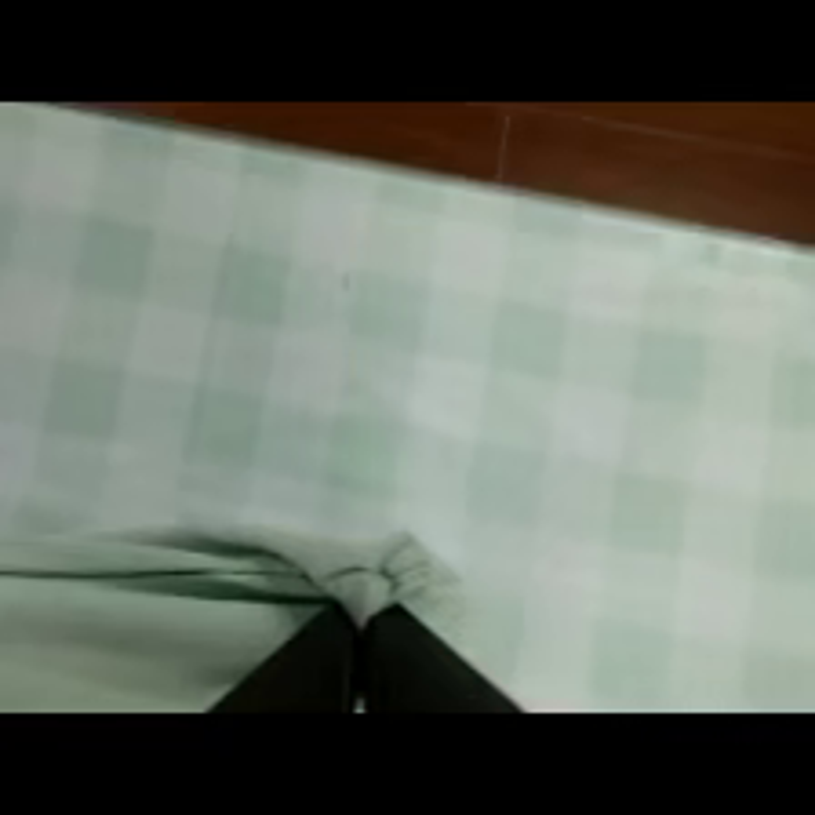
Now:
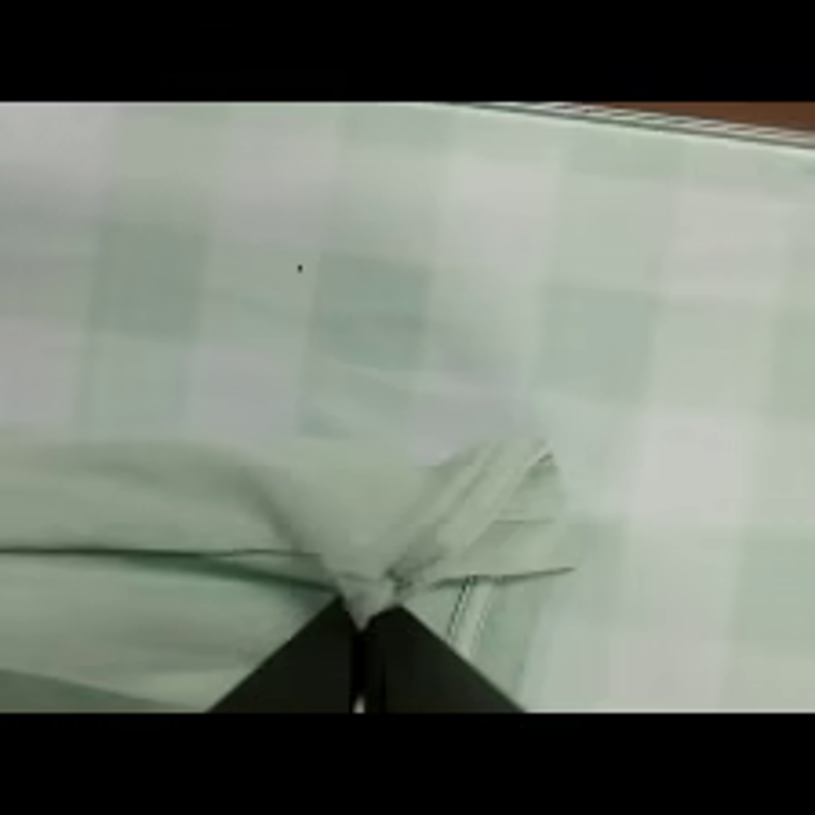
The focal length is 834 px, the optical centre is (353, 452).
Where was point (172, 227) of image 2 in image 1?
[270, 235]
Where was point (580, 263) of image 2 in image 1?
[517, 270]
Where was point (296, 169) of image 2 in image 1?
[347, 205]
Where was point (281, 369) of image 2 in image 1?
[333, 322]
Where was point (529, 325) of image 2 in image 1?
[486, 304]
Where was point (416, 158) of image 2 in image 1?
[420, 203]
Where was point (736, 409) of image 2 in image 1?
[610, 360]
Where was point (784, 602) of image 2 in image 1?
[637, 477]
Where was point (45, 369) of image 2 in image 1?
[186, 315]
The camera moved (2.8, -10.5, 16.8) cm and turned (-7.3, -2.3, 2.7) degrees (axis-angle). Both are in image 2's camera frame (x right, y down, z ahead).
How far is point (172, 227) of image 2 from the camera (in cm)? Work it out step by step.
Match in image 1: (270, 235)
Lens distortion: small
With the camera's turn undone = (270, 235) rotated by (7.3, 2.3, -2.7) degrees = (288, 122)
Disparity in x = 288 − 172 = 116 px
Pixels from centre = 288 − 353 = -65 px
Depth = (focal length × move right − pixels from centre × move ahead) ÷ disparity = (834 × 2.8 − (-65) × 16.8) ÷ 116 = (2335.2 − (-1092)) ÷ 116 = 3427.2 ÷ 116 = 29.5 cm
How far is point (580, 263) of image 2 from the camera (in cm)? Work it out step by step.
Match in image 1: (517, 270)
Lens distortion: small
With the camera's turn undone = (517, 270) rotated by (7.3, 2.3, -2.7) degrees = (547, 144)
Disparity in y = 144 − 263 = -119 px
Pixels from centre = 144 − 452 = -308 px
Depth = (focal length × move down − pixels from centre × move ahead) ÷ disparity = (834 × (-10.5) − (-308) × 16.8) ÷ (-119) = (-8757 − (-5174.4)) ÷ (-119) = -3582.6 ÷ (-119) = 30.1 cm
